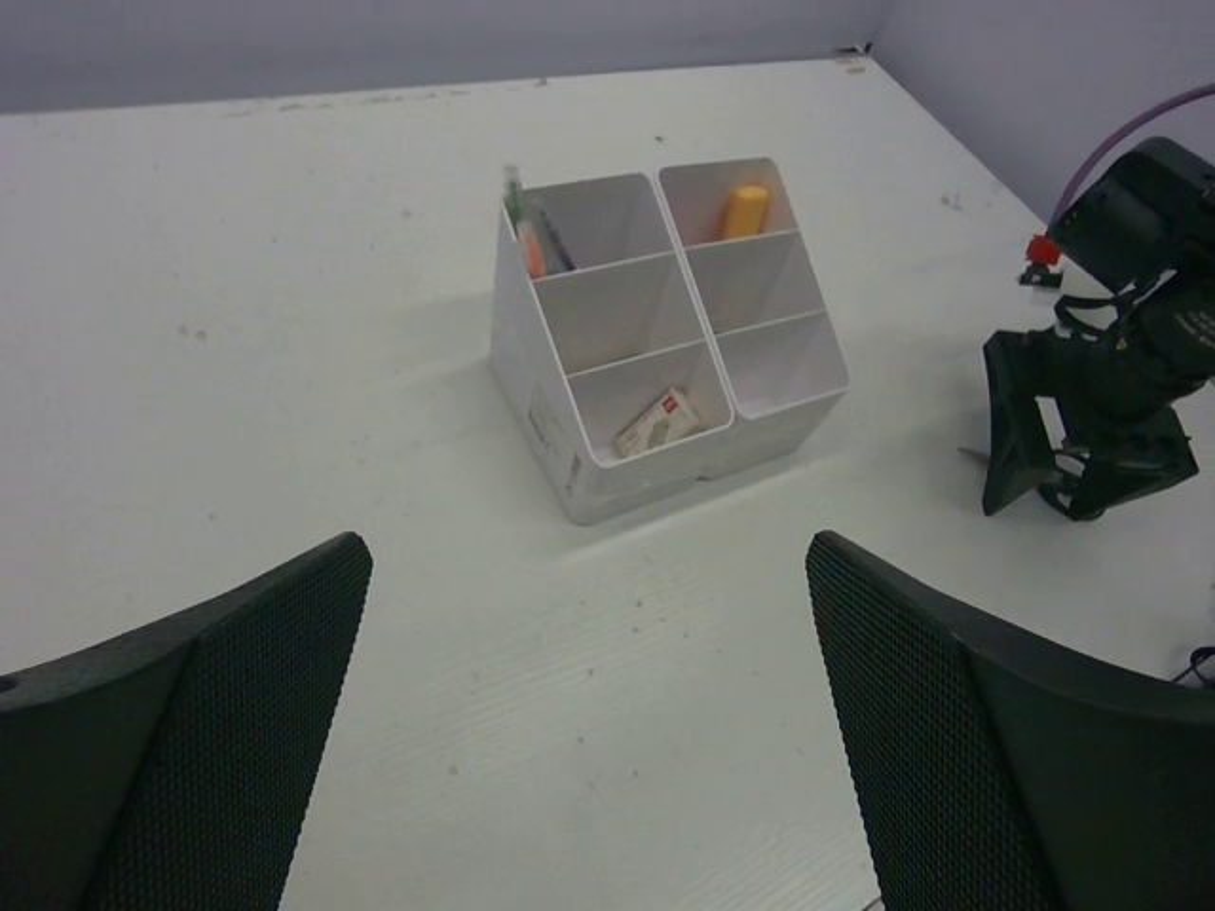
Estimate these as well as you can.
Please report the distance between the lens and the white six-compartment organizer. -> 45.5 centimetres
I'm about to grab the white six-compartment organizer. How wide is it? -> 21.5 centimetres
